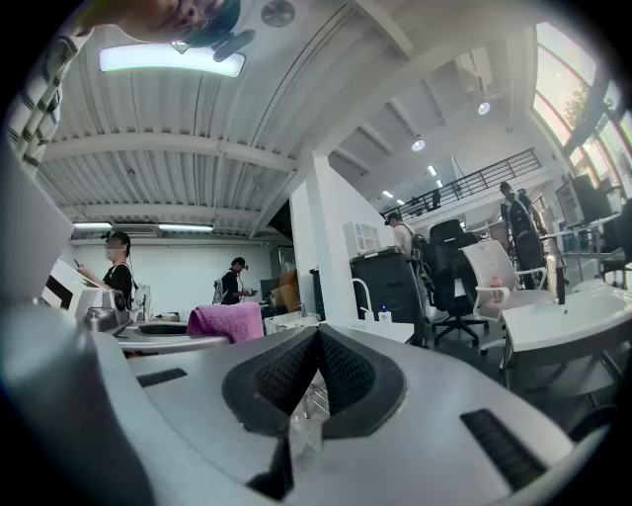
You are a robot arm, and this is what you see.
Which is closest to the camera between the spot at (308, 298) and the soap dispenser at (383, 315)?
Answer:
the soap dispenser at (383, 315)
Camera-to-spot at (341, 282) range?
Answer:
1.34 m
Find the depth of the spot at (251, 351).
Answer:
0.07 m
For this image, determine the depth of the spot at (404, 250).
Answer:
1.26 m
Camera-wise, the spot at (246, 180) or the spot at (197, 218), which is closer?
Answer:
the spot at (246, 180)
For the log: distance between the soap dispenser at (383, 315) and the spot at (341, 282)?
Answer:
0.57 m
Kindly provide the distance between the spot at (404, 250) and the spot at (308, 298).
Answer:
1.45 m
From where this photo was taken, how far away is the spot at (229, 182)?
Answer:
2.14 m
